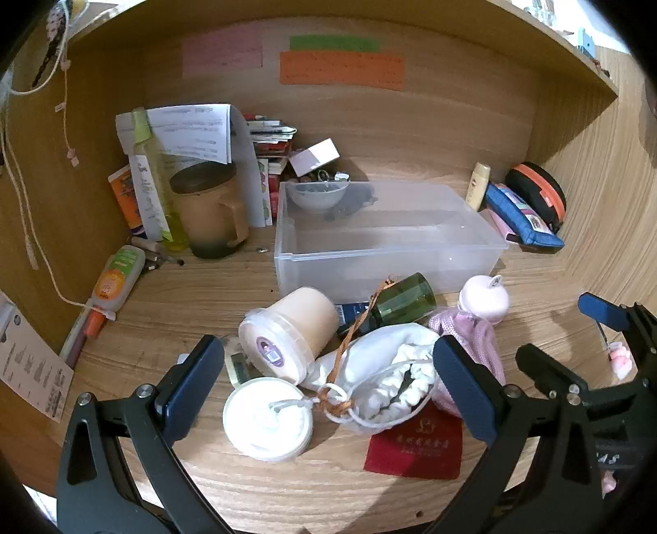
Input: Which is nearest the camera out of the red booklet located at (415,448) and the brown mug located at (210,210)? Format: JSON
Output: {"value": "red booklet"}
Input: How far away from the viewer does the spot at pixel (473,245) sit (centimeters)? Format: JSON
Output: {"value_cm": 23.1}
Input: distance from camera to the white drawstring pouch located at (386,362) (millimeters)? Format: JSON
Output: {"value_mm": 160}
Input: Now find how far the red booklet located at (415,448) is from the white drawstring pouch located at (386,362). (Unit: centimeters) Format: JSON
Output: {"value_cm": 7.8}
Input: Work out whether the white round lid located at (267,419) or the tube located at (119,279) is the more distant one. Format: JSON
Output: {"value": "tube"}
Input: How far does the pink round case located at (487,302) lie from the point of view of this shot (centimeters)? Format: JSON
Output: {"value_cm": 22.4}
